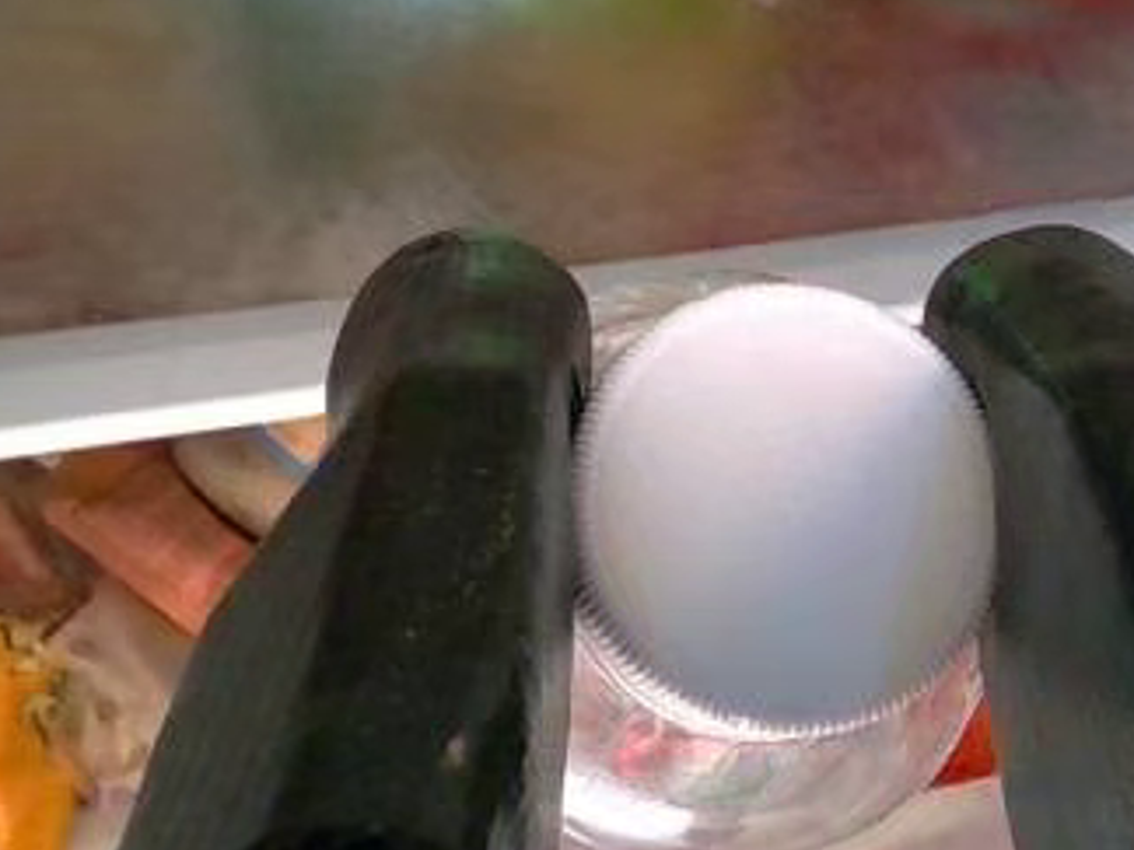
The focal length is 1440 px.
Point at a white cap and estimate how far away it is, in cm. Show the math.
Location: (782, 452)
Edge pixels: (785, 285), (785, 729)
Size in the image = 729 − 285 = 444 px
Actual size ≈ 2.7 cm
Distance from the camera = focal length × actual size ÷ size in the image = 1440 × 2.7 ÷ 444 = 8.8 cm
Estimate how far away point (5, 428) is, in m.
0.304
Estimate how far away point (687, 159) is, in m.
0.424
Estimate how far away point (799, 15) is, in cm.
50.4
